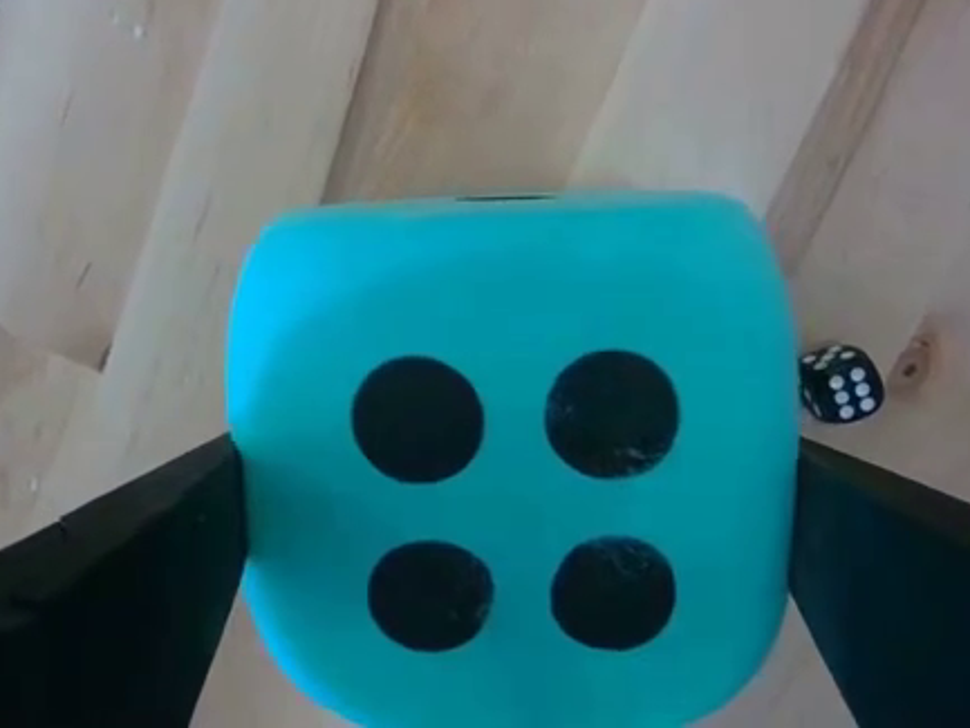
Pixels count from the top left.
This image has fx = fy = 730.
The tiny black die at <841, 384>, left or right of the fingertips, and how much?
I'd say 7.6cm right.
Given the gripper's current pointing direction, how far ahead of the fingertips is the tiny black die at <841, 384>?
Something like 4.7cm.
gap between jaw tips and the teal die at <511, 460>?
Approximately 1.5cm.
